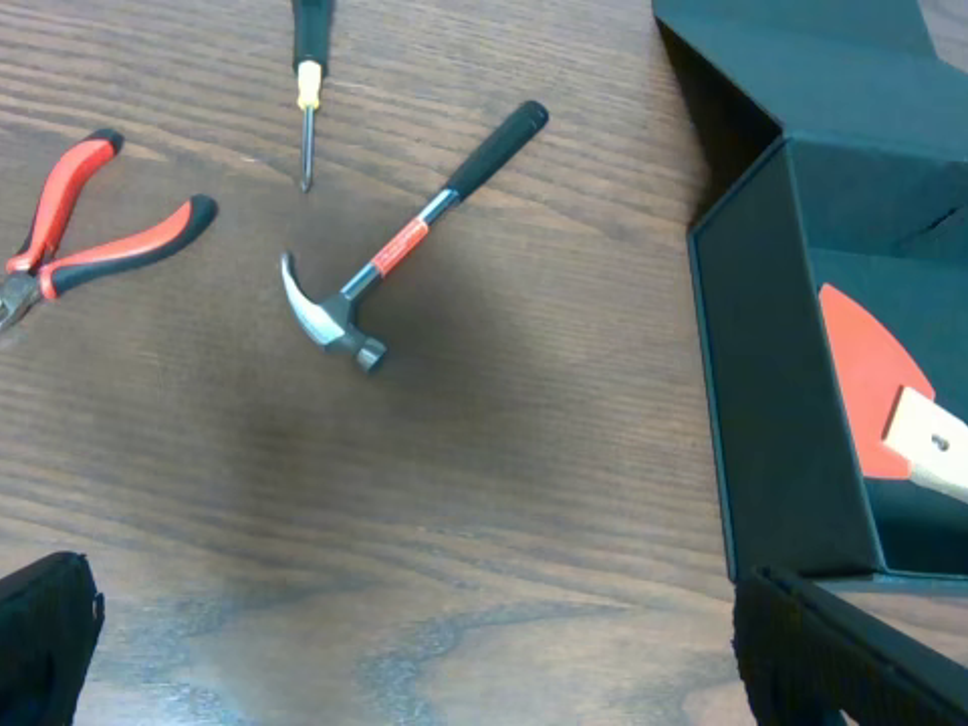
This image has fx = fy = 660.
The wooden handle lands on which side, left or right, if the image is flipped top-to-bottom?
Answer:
right
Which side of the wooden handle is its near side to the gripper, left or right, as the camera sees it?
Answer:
left
